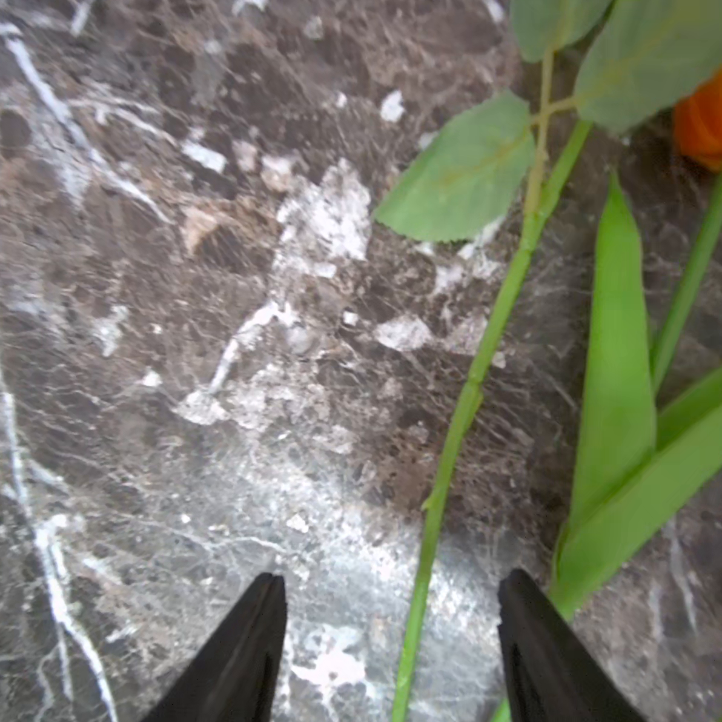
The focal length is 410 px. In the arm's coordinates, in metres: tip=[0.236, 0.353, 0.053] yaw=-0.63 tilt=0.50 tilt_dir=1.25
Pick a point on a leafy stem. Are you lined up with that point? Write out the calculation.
Leafy stem: at (474, 378)
Going straight down, the gripper lands at: (408, 525)
Offset right in the image ~ 0.022 m
Offset up in the image ~ 0.047 m
Image right, in the arm's axes = (cos(yaw), sin(yaw)) = (cos(-0.63), sin(-0.63)) = (0.808, -0.589)
Image up, in the arm's axes = (-sin(yaw), cos(yaw)) = (0.589, 0.808)
Move = offset right * image right + offset up * image up = 0.022 * (0.808, -0.589) + 0.047 * (0.589, 0.808) = (0.045, 0.025) m
New position = tip + move = (0.236, 0.353) + (0.045, 0.025) = (0.281, 0.378) m
Distance to move = sqrt(0.045**2 + 0.025**2) = 0.051 m
Lined up (within 0.02 m)? 0.051 >= 0.02, so no
